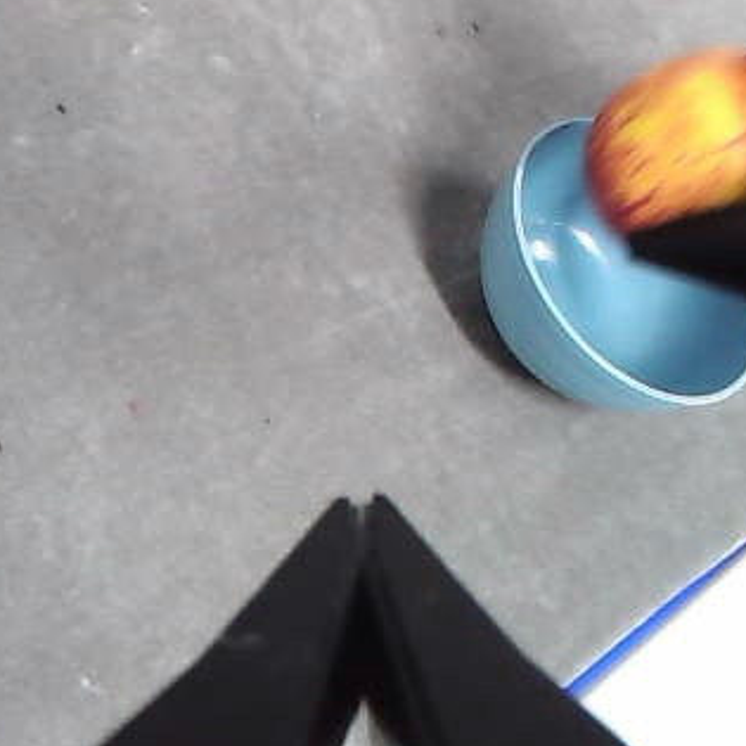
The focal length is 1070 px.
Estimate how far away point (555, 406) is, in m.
0.433
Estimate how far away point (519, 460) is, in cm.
41.0
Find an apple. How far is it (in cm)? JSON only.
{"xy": [697, 143], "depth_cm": 32.6}
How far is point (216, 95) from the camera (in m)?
0.418
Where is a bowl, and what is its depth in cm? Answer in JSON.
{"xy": [624, 299], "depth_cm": 46.4}
